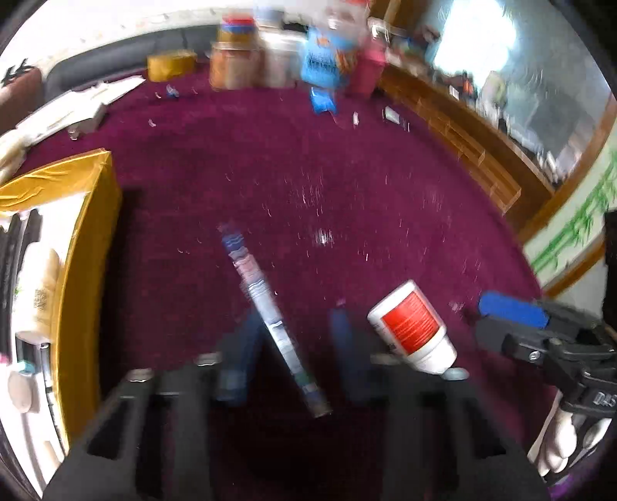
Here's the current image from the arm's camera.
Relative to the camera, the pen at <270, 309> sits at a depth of 133 millimetres.
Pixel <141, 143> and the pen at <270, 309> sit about 221 millimetres from each other.
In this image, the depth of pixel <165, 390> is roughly 65 millimetres.
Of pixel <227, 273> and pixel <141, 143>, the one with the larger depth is pixel <141, 143>.
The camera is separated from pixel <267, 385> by 108 millimetres.
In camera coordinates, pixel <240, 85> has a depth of 308 millimetres.
